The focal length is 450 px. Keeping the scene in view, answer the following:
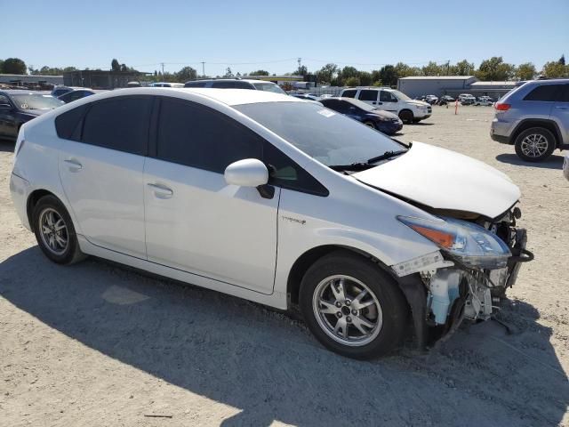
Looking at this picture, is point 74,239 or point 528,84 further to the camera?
point 528,84

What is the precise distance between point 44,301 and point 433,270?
10.2 feet

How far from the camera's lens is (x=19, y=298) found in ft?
12.6

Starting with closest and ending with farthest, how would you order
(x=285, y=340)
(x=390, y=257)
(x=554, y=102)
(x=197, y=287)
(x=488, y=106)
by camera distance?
(x=390, y=257) → (x=285, y=340) → (x=197, y=287) → (x=554, y=102) → (x=488, y=106)

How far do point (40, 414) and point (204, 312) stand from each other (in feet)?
4.42

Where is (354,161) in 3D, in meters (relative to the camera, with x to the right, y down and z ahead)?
(0.50, -0.37, 3.24)

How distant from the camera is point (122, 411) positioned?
99.3 inches

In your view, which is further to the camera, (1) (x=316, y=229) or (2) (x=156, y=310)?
(2) (x=156, y=310)

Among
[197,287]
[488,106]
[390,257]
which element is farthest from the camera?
[488,106]

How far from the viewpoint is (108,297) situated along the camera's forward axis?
12.5 ft

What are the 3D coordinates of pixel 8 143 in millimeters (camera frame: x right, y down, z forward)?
(-8227, -2080, 13547)

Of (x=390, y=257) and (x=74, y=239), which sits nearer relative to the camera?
(x=390, y=257)

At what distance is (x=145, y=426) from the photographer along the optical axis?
7.91 ft

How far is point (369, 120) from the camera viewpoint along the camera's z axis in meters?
15.9

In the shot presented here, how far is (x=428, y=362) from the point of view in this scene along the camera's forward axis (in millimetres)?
2941

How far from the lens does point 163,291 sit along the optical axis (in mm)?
3951

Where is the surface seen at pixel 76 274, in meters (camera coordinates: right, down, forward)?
(-1.95, 0.57, 4.25)

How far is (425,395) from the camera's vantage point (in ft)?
8.63

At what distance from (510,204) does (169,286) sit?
111 inches

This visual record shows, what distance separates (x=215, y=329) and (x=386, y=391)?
1.31 meters

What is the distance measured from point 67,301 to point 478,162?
3.69 metres

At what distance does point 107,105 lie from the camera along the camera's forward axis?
12.9 ft

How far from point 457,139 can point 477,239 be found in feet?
47.2
